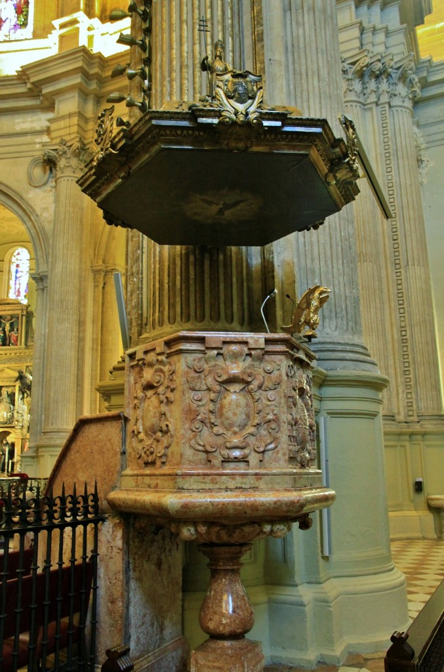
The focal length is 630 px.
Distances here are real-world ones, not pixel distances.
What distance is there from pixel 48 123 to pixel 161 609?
1399cm

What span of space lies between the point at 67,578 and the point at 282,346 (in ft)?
5.90

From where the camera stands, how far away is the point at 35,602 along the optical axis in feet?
10.1

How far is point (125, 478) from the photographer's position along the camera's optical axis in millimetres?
3545

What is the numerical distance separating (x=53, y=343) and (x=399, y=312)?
7052mm

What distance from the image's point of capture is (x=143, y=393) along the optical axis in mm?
3527

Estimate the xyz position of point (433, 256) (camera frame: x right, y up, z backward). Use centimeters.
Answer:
(463, 175, -1388)

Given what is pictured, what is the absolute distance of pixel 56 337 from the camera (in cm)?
1338

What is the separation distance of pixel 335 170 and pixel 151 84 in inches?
76.1

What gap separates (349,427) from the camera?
15.5ft

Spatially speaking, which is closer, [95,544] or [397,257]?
[95,544]

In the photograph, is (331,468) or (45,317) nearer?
(331,468)

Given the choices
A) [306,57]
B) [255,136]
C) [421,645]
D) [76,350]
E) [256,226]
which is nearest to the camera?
[421,645]

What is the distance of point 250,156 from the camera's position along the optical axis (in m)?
3.66

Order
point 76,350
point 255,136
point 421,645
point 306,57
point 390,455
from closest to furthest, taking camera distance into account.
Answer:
point 421,645 → point 255,136 → point 306,57 → point 390,455 → point 76,350

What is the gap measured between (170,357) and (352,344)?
215 cm

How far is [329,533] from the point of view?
14.4 feet

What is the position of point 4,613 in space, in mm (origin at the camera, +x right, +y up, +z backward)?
(-972, -1243, -2838)

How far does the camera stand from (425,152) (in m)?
14.1

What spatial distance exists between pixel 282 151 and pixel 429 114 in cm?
1184

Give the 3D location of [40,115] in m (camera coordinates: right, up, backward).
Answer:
(-4.45, 5.42, -15.58)

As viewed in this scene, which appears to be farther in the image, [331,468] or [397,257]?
[397,257]

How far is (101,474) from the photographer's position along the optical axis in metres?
3.76
